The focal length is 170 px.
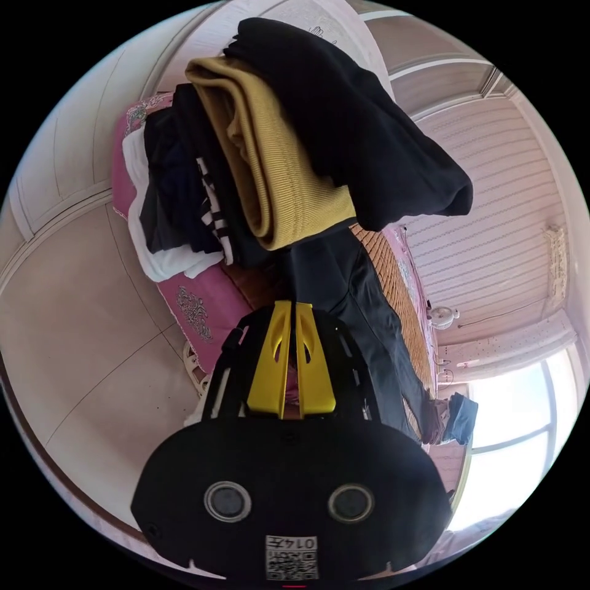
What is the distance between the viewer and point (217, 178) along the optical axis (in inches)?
4.35

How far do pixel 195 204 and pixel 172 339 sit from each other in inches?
24.49

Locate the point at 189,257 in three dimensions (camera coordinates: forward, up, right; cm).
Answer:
(17.0, 4.8, -12.1)

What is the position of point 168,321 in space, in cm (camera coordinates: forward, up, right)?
(55.7, -7.9, -49.4)

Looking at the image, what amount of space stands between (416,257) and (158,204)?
243.3cm

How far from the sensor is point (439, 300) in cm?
190.1

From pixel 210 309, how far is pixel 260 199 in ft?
0.64

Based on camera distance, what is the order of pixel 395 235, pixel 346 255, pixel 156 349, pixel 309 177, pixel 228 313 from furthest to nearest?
1. pixel 395 235
2. pixel 156 349
3. pixel 346 255
4. pixel 228 313
5. pixel 309 177

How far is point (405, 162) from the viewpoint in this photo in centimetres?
8.2

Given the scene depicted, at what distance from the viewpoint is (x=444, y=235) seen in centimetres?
150.6

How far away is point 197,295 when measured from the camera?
245mm

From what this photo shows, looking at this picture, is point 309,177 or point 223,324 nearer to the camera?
point 309,177

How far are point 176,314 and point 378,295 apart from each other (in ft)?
1.82

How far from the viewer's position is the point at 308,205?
4.55 inches

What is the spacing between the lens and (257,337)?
0.288ft

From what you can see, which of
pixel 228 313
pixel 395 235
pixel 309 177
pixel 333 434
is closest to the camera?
pixel 333 434

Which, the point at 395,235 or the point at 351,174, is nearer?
the point at 351,174

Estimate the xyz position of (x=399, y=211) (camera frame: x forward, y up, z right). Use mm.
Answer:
(102, 64, 74)

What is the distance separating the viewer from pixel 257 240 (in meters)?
0.14

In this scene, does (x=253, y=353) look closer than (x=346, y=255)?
Yes

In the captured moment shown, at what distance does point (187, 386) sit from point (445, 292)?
2774 millimetres

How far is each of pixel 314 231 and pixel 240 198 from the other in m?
0.07

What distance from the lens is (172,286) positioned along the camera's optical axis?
30.9cm
